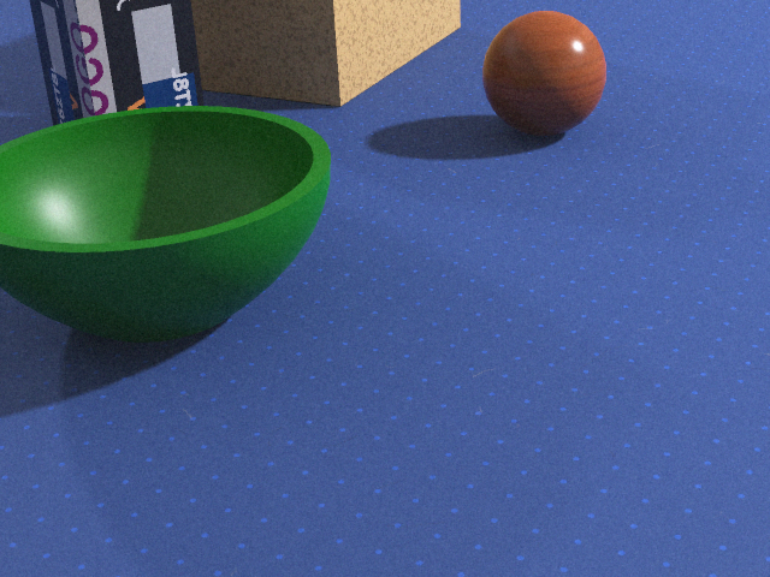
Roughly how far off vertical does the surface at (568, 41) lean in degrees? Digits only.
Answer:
45
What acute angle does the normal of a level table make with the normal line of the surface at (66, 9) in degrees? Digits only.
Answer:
90
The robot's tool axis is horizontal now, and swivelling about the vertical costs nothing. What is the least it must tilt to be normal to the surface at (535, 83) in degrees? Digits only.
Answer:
10
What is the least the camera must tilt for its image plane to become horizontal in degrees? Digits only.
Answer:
62
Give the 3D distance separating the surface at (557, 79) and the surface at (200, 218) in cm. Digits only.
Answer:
13.1
